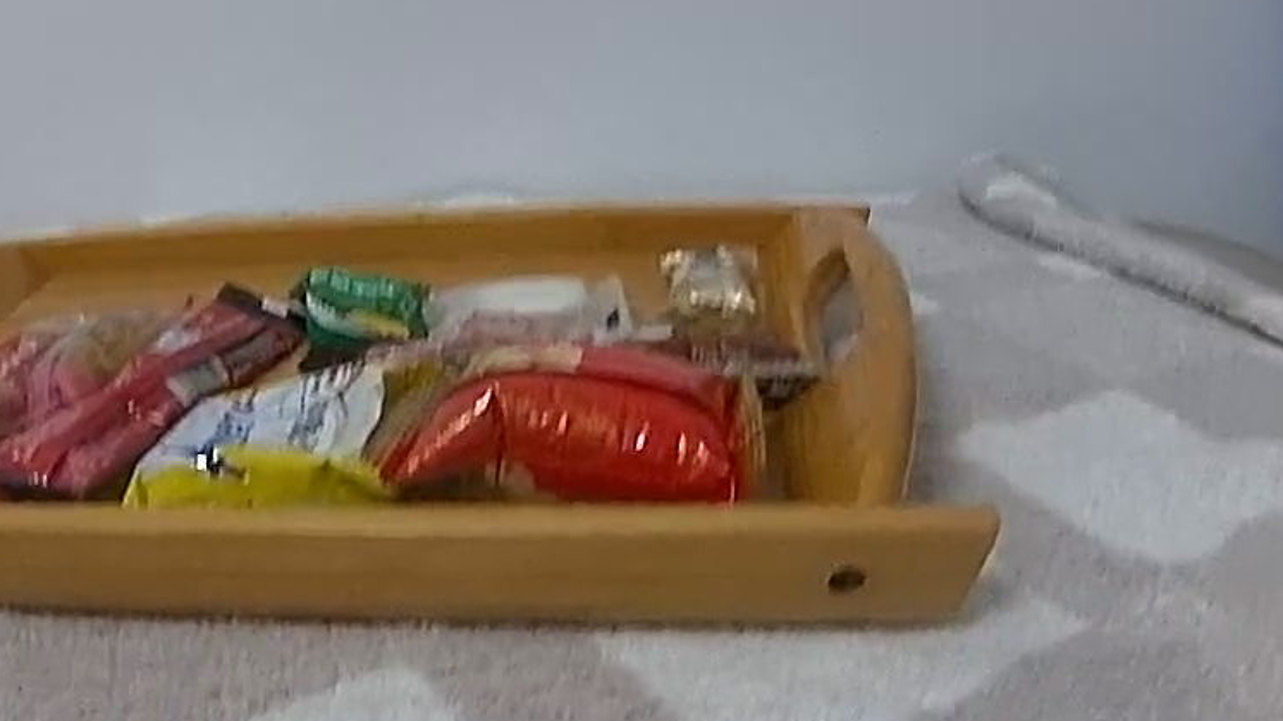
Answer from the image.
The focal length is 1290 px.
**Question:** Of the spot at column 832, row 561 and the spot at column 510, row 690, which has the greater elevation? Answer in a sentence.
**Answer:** The spot at column 832, row 561 is higher.

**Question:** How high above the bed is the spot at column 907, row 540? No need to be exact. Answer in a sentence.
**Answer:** Its height is 3 cm.

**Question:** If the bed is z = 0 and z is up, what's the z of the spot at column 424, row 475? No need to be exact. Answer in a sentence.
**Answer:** Its height is 3 cm.

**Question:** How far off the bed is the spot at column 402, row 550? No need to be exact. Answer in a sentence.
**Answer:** It's 2 cm up.

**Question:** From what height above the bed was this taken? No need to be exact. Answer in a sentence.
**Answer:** The camera is at 17 cm.

